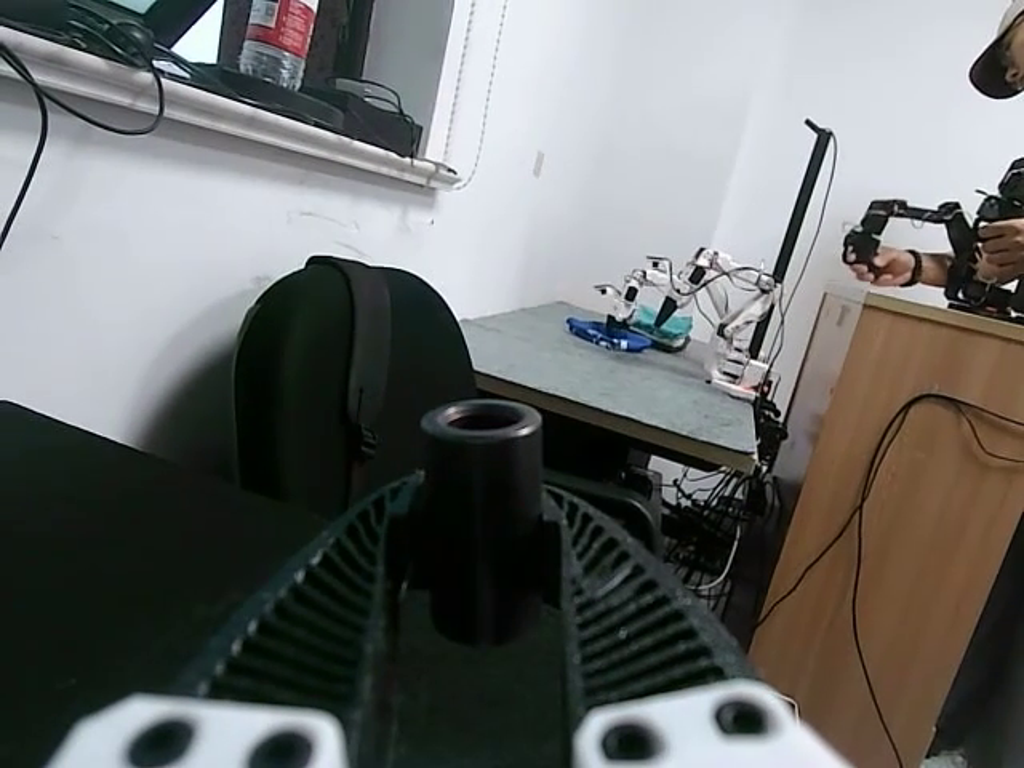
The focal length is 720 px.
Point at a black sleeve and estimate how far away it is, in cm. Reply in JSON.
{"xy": [480, 552], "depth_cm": 11.7}
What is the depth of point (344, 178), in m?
0.884
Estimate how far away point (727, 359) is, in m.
1.466
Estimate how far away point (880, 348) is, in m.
1.179
